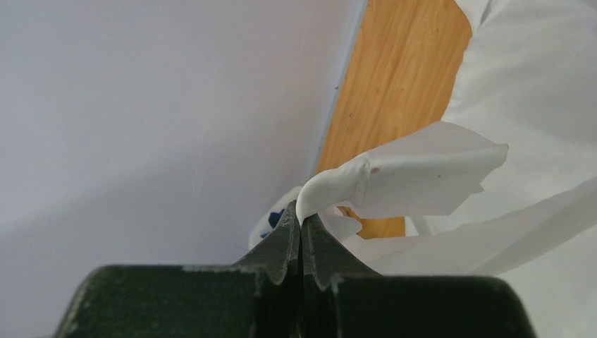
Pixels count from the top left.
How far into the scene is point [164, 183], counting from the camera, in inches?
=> 21.8 in
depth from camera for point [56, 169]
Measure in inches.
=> 18.6 in
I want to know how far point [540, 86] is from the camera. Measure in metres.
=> 0.297 m
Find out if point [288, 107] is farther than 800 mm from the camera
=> no
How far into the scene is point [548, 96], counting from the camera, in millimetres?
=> 292 mm
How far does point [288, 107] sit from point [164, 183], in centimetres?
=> 26.8 cm
